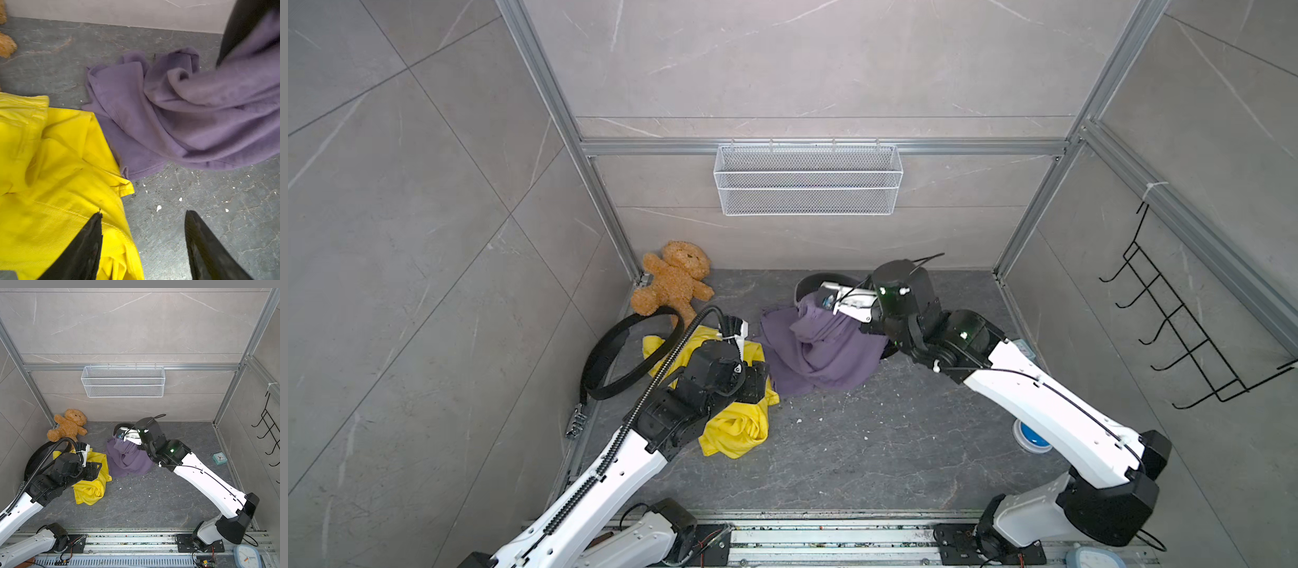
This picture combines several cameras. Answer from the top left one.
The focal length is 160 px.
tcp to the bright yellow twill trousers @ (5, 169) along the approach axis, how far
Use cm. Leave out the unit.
9.2
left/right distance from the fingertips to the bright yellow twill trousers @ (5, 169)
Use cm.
left 17.3
